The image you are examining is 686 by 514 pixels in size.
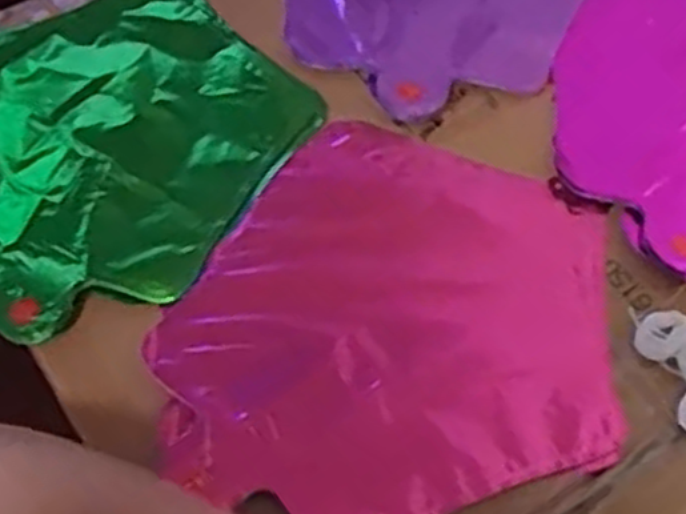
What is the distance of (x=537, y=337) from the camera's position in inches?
20.43

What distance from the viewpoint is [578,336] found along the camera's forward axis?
0.520m

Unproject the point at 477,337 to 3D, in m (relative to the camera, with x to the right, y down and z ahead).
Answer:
(0.070, 0.042, 0.518)

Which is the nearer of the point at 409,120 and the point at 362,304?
the point at 362,304

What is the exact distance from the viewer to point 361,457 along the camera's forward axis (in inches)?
19.24

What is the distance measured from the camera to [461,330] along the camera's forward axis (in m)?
0.520

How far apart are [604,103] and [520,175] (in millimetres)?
76

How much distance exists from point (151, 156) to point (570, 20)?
0.937 ft

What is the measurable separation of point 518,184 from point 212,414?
0.728 ft

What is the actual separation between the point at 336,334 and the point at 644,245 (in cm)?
18.2

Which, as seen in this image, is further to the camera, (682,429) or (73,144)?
(73,144)

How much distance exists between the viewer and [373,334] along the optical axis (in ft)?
1.715

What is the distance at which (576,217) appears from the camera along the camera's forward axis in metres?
0.568

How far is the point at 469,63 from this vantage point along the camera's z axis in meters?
0.618

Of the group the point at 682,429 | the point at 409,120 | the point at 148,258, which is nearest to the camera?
the point at 682,429

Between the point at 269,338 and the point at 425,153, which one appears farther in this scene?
the point at 425,153

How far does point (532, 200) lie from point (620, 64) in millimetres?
121

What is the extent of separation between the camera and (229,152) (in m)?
0.592

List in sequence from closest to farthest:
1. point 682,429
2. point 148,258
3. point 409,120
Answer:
1. point 682,429
2. point 148,258
3. point 409,120

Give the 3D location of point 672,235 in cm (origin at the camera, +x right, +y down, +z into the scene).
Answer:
(18.6, -1.2, 55.9)

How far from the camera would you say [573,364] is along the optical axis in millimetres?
512

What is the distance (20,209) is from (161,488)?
236mm

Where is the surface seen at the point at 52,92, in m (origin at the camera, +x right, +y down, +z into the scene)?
(-0.180, -0.102, 0.619)
